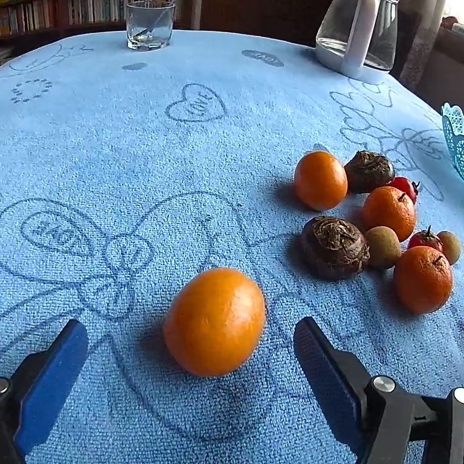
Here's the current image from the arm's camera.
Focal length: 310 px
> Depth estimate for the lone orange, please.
10.3 cm
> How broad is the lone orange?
3.6 cm
